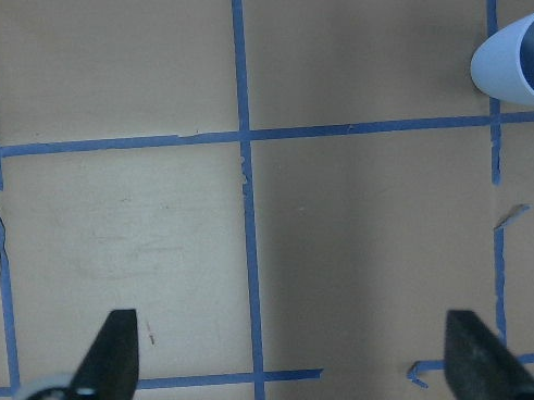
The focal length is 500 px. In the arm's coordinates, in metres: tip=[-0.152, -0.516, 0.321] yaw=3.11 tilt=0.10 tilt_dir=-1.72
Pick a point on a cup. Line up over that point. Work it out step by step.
Cup: at (518, 67)
Going straight down, the gripper lands at: (260, 196)
Offset right in the picture ~ 0.193 m
Offset up in the picture ~ 0.105 m
Picture right, in the arm's axes = (cos(yaw), sin(yaw)) = (cos(3.11), sin(3.11)) = (-1.000, 0.032)
Picture up, in the arm's axes = (-sin(yaw), cos(yaw)) = (-0.032, -1.000)
Move = offset right * picture right + offset up * picture up = 0.193 * (-1.000, 0.032) + 0.105 * (-0.032, -1.000) = (-0.196, -0.099) m
New position = tip + move = (-0.152, -0.516) + (-0.196, -0.099) = (-0.348, -0.615) m
Length of the move = sqrt((-0.196)**2 + (-0.099)**2) = 0.220 m
Lined up already (within 0.02 m)? 0.220 >= 0.02, so no
